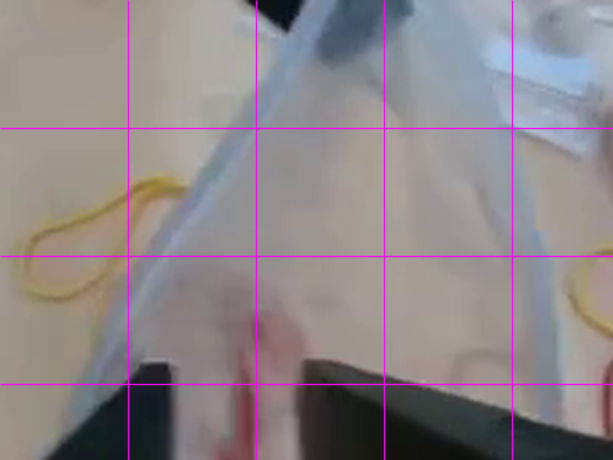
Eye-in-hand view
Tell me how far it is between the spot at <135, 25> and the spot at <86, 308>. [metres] approximately 0.137 metres
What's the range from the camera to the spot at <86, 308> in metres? approximately 0.314 metres
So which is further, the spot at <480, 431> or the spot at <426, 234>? the spot at <426, 234>
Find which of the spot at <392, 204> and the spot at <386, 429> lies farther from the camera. the spot at <392, 204>
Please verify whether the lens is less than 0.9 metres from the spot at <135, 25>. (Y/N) Y
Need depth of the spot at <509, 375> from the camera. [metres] approximately 0.339 metres
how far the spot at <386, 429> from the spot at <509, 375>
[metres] approximately 0.264 metres
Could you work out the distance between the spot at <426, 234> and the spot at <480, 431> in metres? approximately 0.282 metres
